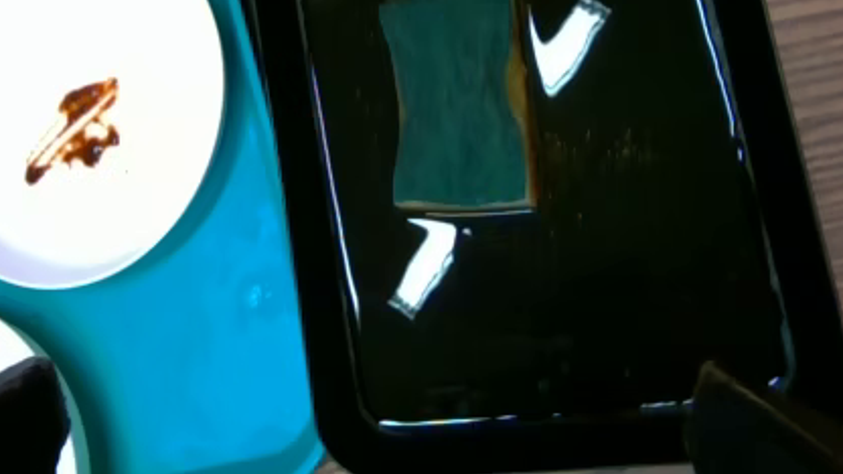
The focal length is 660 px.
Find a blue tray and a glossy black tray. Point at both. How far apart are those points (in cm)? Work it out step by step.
Blue tray: pixel (173, 339), depth ≈ 31.5 cm
Glossy black tray: pixel (515, 321), depth ≈ 27.3 cm
Offset across the image ≈ 15.6 cm
Depth offset = 31.5 - 27.3 = 4.2 cm
Distance = √(offset across the image² + depth offset²) = √(15.6² + 4.2²) = 16.2 cm
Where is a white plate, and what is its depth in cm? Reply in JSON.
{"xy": [75, 9], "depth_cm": 34.3}
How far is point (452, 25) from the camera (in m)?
0.267
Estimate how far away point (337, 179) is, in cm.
29.7
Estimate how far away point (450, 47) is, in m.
0.267
